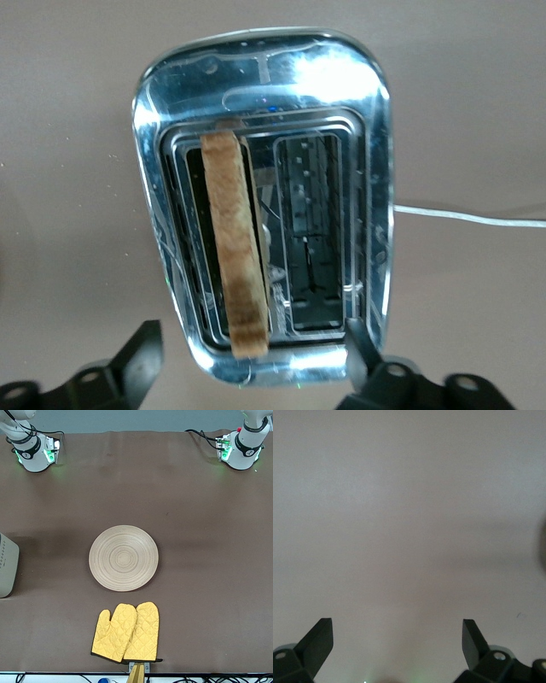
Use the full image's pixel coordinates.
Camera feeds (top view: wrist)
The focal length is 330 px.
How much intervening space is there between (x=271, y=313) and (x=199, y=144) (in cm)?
12.3

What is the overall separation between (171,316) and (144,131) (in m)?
0.340

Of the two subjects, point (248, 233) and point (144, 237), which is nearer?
point (248, 233)

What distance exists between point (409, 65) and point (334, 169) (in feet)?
0.665

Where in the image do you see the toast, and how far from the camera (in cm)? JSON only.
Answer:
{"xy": [234, 256], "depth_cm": 16.9}

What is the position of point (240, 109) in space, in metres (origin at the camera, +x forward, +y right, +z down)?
(0.178, -0.018, -0.052)

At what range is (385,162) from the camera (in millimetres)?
190

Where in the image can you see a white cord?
(469,217)

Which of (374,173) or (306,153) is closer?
(374,173)

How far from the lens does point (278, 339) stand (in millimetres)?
235

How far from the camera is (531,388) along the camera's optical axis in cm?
49.2

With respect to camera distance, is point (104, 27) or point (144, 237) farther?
point (144, 237)

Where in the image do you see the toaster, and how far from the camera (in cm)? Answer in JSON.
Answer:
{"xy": [264, 70], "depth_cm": 17.3}

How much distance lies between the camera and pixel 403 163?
1.219 feet

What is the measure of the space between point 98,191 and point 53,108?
3.96 inches

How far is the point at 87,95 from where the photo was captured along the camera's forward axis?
1.154 feet

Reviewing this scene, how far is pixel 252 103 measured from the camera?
0.177 m

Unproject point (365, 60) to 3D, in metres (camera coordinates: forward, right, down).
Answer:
(0.174, 0.048, -0.077)

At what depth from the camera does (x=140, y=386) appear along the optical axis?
0.412 ft

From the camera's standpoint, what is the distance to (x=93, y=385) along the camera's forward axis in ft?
0.332
